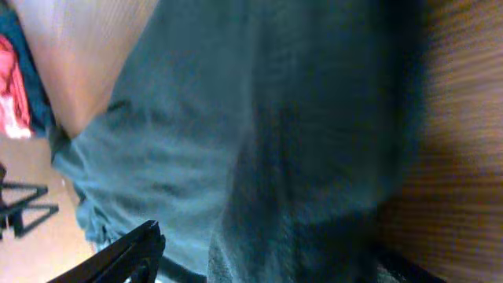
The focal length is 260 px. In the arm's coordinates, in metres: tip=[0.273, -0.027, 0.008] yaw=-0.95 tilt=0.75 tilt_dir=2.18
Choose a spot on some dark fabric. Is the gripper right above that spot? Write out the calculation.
Dark fabric: at (187, 168)
Going straight down, the gripper lands at: (285, 205)
Gap right in the picture ~ -0.070 m
Gap up in the picture ~ -0.009 m (measured parallel to the ground, though from here the point appears above the landing spot)
Picture right, in the arm's axes = (cos(yaw), sin(yaw)) = (cos(-0.95), sin(-0.95)) = (0.582, -0.813)
Picture up, in the arm's axes = (-sin(yaw), cos(yaw)) = (0.813, 0.582)
Move = gap right * picture right + gap up * picture up = -0.070 * (0.582, -0.813) + (-0.009) * (0.813, 0.582) = (-0.048, 0.052) m
New position = tip + move = (0.273, -0.027) + (-0.048, 0.052) = (0.225, 0.025) m
Distance to move = sqrt((-0.048)**2 + 0.052**2) = 0.071 m
Lined up (within 0.02 m)? 0.071 >= 0.02, so no
